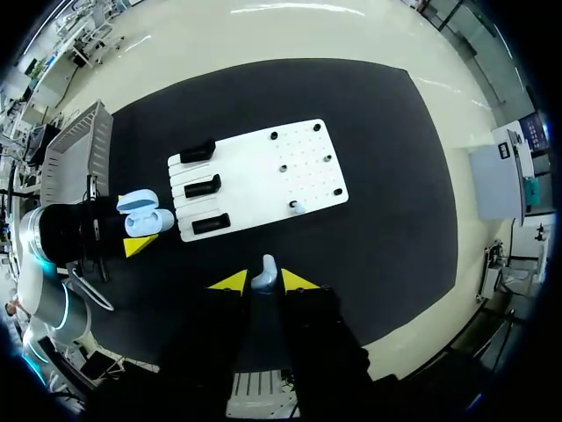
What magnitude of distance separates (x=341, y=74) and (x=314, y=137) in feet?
0.666

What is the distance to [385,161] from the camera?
12.35 inches

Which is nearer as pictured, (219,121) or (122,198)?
(122,198)

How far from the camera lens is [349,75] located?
0.330m

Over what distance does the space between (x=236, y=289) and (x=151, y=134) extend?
0.371 metres

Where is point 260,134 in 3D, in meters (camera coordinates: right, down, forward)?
(-0.018, -0.122, 0.305)

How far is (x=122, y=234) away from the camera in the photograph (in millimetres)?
144

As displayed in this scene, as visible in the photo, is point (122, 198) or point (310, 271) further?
point (310, 271)

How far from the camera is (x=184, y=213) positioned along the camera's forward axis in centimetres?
29.2

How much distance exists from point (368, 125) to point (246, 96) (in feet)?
0.829

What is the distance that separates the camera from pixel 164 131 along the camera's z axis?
307 millimetres

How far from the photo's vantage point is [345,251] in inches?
11.72

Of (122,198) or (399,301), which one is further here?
(399,301)

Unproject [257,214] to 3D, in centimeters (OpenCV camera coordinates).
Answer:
(-2.1, 1.5, 29.6)

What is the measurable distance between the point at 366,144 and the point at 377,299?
0.308 m

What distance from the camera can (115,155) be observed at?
0.301 metres

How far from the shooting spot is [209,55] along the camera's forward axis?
32.5 centimetres
